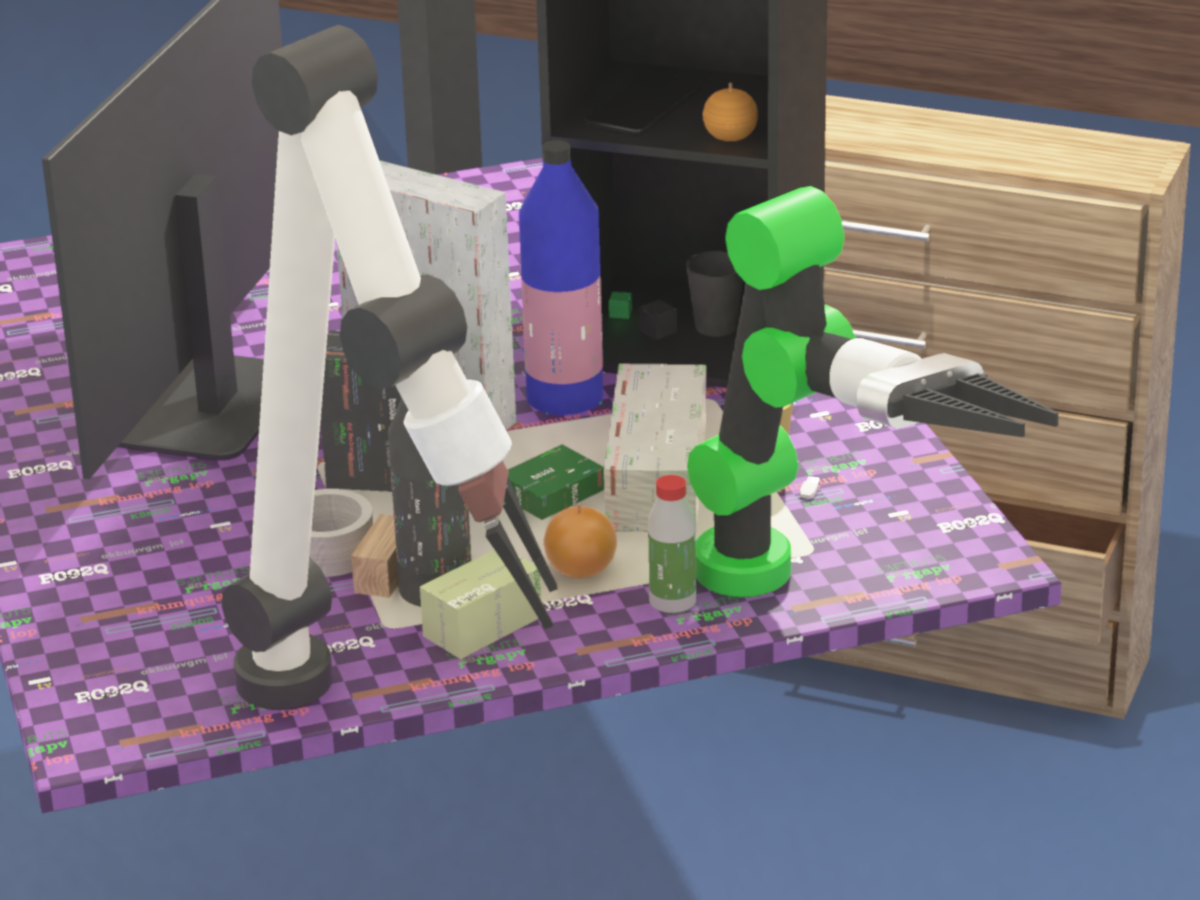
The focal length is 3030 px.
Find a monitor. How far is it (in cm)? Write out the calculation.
Location: (168, 243)
Edges: (150, 451), (163, 45)
Size in the image = √((163 − 150)² + (451 − 45)²) = 406 px
Physical size ≈ 45.6 cm
Distance = focal length × physical size / size in the image = 3030 × 45.6 / 406 = 340.3 cm
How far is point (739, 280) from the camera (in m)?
3.509
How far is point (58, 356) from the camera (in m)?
3.561
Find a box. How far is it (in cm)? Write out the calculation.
Location: (651, 438)
Edges: (608, 443), (690, 450)
Size in the image = √((690 − 608)² + (450 − 443)²) = 82 px
Physical size ≈ 8.7 cm
Distance = focal length × physical size / size in the image = 3030 × 8.7 / 82 = 321.5 cm
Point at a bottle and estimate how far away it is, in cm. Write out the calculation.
Location: (672, 547)
Edges: (648, 544), (695, 544)
Size in the image = 695 − 648 = 47 px
Physical size ≈ 4.7 cm
Distance = focal length × physical size / size in the image = 3030 × 4.7 / 47 = 303.0 cm
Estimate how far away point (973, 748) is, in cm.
441.7
